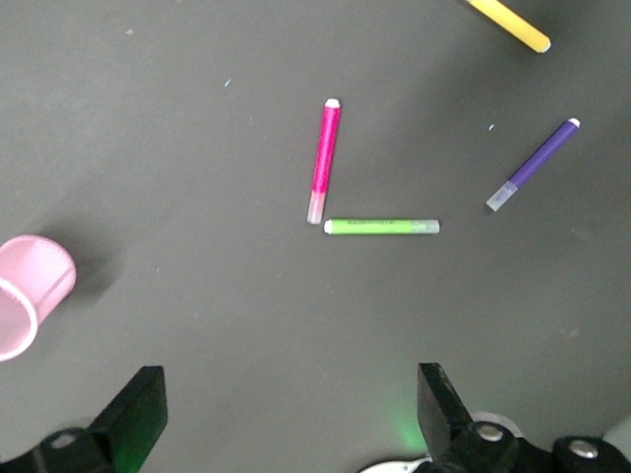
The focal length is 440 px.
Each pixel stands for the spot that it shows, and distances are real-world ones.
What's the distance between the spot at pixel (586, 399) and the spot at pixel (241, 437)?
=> Roughly 19.9 inches.
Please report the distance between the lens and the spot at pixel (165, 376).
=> Roughly 21.5 inches.
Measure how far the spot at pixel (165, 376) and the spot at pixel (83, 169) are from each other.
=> Roughly 10.5 inches.
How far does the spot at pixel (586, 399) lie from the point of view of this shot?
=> Roughly 25.2 inches.
